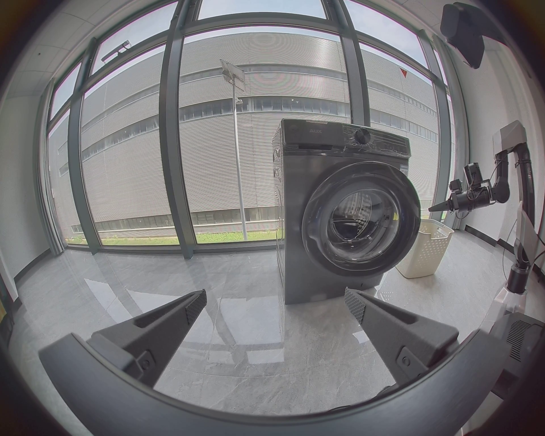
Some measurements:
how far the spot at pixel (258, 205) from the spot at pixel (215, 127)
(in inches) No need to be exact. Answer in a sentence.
The spot at pixel (215, 127) lies at a distance from the spot at pixel (258, 205) of about 27 inches.
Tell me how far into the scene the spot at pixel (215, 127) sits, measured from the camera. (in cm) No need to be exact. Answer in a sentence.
The camera is separated from the spot at pixel (215, 127) by 96 centimeters.
